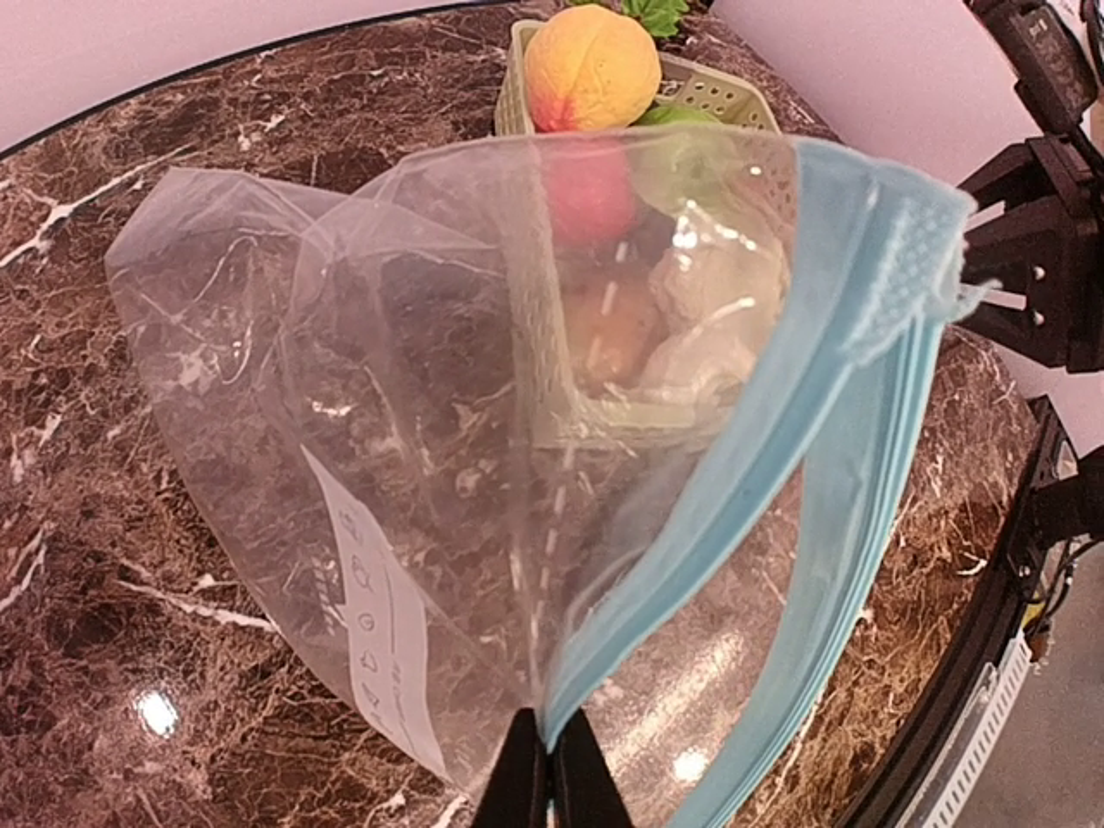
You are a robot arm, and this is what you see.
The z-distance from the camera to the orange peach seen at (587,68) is 27 centimeters.
